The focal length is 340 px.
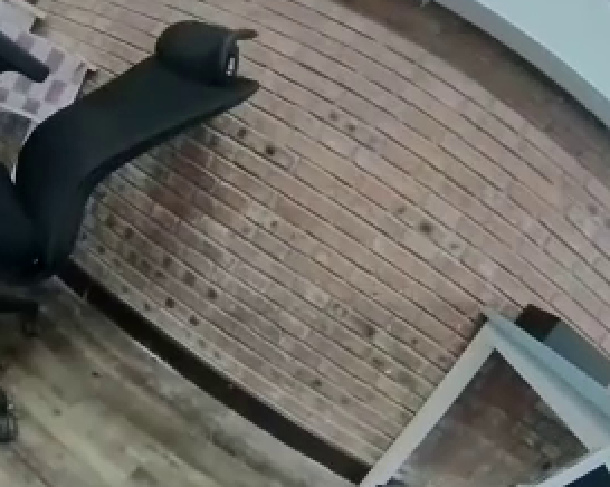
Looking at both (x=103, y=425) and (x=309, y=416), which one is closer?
(x=103, y=425)

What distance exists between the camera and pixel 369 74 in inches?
38.36

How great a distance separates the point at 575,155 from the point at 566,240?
0.263 meters

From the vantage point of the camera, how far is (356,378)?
0.971 m

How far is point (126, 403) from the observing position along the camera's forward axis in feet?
2.813

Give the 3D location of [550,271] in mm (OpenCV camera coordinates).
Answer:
(719, 54, 836)

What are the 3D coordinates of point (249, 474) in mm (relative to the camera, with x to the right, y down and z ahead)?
(-184, 640, 817)

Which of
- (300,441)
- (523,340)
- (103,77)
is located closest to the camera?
(523,340)

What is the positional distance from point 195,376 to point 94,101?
880mm

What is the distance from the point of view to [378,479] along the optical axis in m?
0.927

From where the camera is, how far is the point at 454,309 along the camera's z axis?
0.904m

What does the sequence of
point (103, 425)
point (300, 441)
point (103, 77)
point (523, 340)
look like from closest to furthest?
point (523, 340) < point (103, 425) < point (300, 441) < point (103, 77)

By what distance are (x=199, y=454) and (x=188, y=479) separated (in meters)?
0.095

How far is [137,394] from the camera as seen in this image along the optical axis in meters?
0.911

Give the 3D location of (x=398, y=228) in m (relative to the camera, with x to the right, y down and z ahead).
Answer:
(0.264, -0.047, 0.947)

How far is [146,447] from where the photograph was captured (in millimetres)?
749

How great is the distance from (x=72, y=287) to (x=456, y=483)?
62.81 inches

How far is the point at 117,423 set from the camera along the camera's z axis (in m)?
0.776

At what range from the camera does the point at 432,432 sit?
902 mm

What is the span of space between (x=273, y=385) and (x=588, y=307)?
1.047 m

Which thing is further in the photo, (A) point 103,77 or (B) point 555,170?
(A) point 103,77

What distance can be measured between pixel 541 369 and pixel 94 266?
140.7 cm

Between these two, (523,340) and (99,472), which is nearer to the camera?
(523,340)
